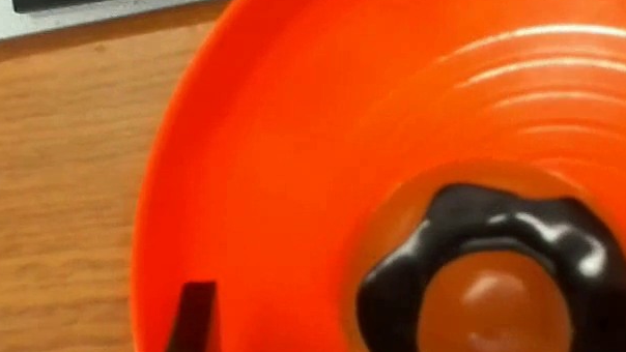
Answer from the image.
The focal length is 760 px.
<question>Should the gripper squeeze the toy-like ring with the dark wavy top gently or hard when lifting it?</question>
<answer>Gently</answer>
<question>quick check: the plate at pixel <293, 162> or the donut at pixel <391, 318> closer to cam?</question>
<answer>donut</answer>
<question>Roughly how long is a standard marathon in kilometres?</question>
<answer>About 42 kilometres</answer>
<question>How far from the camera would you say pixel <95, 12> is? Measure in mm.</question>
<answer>967</answer>
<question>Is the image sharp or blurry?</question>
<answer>Blurry</answer>
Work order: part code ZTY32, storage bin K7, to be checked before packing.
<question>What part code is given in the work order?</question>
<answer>The part code is ZTY32.</answer>
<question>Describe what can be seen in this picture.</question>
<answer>A bright orange round plate sits on a wooden surface, with a brown ring that has a glossy dark wavy top, like a toy donut, resting on it. Part of a grey and black object shows in the top left corner, and a dark shape pokes in at the bottom edge.</answer>
